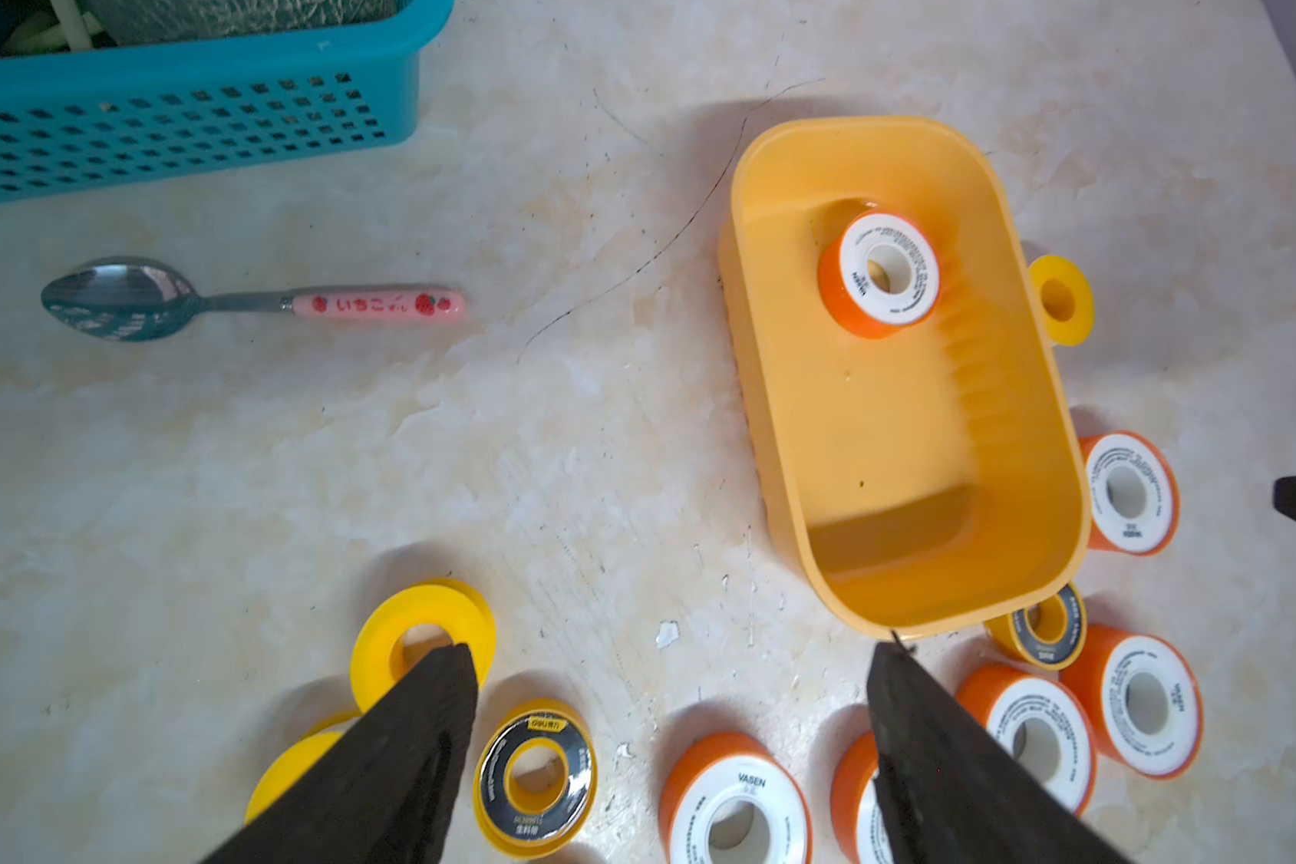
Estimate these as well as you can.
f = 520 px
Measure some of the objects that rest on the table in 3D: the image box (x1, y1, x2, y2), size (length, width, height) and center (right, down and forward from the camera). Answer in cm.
spoon with pink handle: [41, 257, 465, 342]; [17.2, 3.3, 2.0]; [-18.2, -6.2, 25.1] cm

